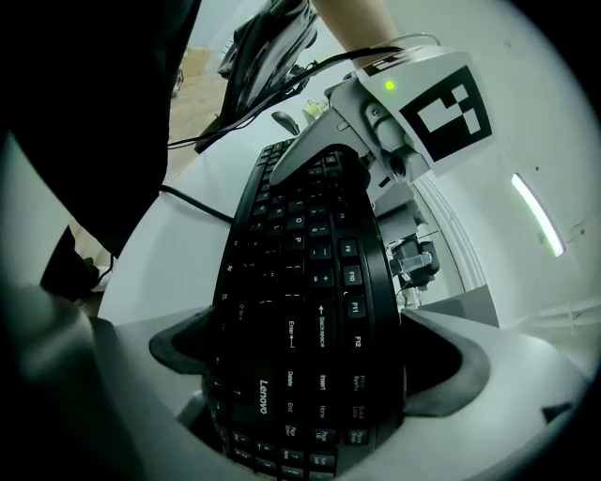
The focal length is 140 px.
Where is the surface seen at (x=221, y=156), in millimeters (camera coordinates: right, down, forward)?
(-115, -120, 167)

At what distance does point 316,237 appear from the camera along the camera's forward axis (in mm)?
116

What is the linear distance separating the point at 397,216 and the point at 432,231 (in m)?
3.55

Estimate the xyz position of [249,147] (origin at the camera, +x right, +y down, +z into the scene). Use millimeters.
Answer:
(-94, -165, 216)

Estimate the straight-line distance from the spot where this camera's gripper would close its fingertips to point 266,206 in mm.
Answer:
99

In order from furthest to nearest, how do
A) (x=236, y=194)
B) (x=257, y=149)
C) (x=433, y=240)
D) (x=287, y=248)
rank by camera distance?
(x=433, y=240) > (x=257, y=149) > (x=236, y=194) > (x=287, y=248)

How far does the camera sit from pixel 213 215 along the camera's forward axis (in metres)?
0.14

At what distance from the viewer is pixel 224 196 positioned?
15.4 cm

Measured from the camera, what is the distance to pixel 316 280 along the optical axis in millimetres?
103

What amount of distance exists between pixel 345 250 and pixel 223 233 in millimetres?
122

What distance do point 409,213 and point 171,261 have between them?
732mm

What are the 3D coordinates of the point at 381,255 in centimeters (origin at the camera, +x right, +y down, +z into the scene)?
(6.1, 1.1, 10.0)

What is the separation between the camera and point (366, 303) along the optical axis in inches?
3.54

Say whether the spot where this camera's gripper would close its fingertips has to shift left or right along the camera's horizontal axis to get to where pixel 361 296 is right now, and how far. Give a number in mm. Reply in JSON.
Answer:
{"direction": "right", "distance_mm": 49}

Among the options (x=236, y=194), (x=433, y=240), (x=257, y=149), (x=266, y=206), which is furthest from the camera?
(x=433, y=240)

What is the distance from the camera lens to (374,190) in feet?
0.47

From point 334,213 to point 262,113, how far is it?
0.40 metres

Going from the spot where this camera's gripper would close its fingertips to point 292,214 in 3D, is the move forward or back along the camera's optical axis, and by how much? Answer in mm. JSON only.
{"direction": "forward", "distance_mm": 22}

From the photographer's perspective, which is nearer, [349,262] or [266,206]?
[349,262]

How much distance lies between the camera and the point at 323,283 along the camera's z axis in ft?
0.33

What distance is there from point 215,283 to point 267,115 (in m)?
0.45

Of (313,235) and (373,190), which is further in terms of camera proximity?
(373,190)

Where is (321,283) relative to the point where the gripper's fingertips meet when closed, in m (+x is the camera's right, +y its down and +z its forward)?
(0.021, -0.022, -0.005)

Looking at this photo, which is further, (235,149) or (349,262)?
(235,149)

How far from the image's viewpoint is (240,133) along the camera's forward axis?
0.21m

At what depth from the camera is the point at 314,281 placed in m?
0.10

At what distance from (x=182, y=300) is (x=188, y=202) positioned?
3.72 inches
